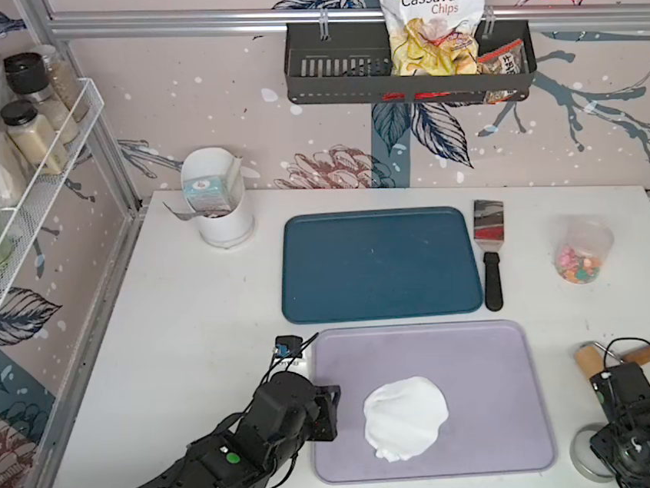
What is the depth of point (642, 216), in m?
1.199
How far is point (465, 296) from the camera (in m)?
1.056
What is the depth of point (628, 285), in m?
1.072
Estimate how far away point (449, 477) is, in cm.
83.4
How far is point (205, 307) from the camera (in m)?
1.051
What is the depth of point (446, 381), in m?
0.946
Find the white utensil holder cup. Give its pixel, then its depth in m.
(233, 229), 1.114 m
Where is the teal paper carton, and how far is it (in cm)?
(208, 195), 106.3 cm
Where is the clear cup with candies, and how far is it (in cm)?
(585, 244), 103.1 cm
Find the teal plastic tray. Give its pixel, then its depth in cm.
(352, 265), 110.6 cm
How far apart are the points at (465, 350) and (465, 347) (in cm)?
0.6
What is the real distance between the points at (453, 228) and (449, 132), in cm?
20.3
